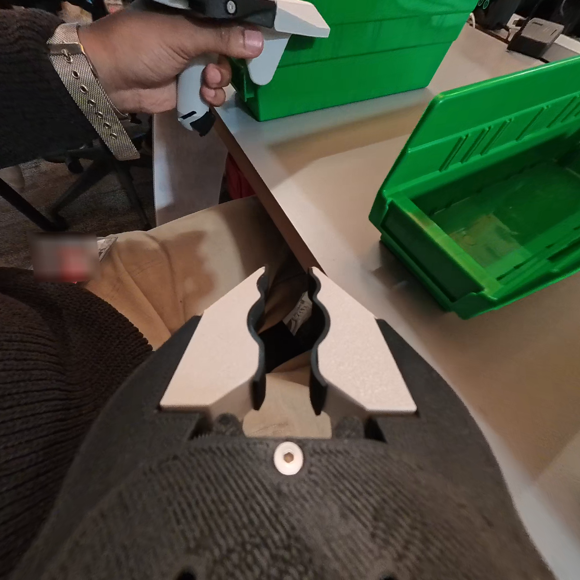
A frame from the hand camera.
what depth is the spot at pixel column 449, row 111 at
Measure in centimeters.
Close to 13.4 centimeters.

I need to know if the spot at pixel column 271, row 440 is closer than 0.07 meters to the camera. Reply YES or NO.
YES.

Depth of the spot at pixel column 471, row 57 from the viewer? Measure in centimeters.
It's roughly 41.6 centimeters from the lens.

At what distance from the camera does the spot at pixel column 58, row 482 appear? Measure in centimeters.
Close to 12.3 centimeters.

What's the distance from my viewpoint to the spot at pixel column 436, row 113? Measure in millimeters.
130 millimeters, roughly.

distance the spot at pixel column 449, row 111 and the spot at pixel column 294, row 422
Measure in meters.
About 0.250 meters apart.

